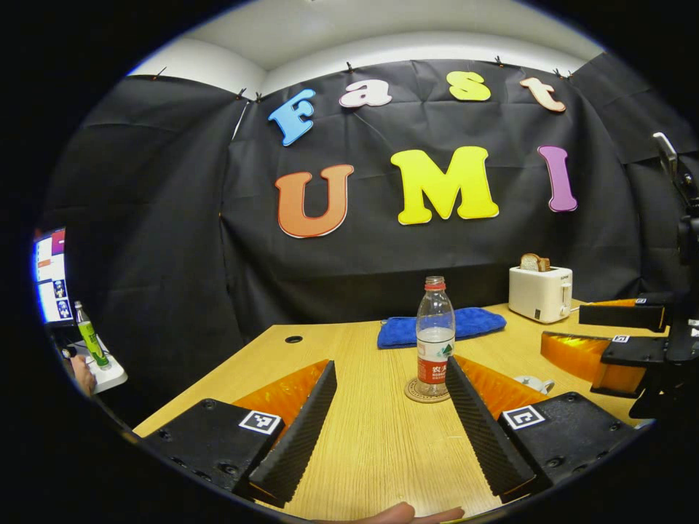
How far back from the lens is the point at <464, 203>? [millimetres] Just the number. 656
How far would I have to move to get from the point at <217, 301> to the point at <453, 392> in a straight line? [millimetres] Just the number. 817
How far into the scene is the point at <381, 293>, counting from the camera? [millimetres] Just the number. 726
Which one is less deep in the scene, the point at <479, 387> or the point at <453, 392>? point at <479, 387>
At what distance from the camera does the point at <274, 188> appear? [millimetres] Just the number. 805
